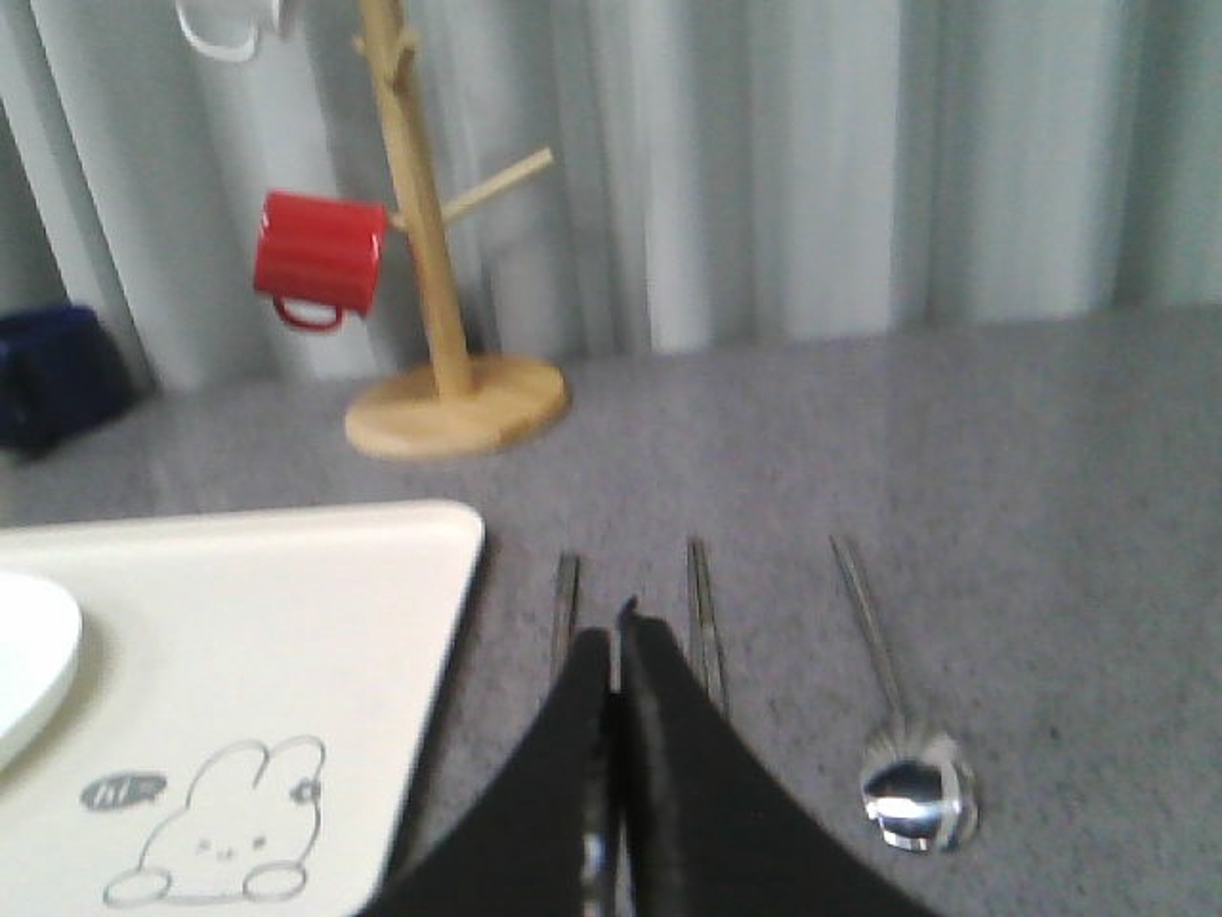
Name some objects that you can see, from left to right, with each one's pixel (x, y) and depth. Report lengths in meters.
dark blue mug: [62, 375]; 0.650 m
white tray: [241, 725]; 0.378 m
red mug: [319, 249]; 0.534 m
wooden mug rack: [459, 402]; 0.622 m
metal chopstick: [568, 572]; 0.452 m
white curtain: [726, 172]; 0.650 m
silver spoon: [915, 782]; 0.318 m

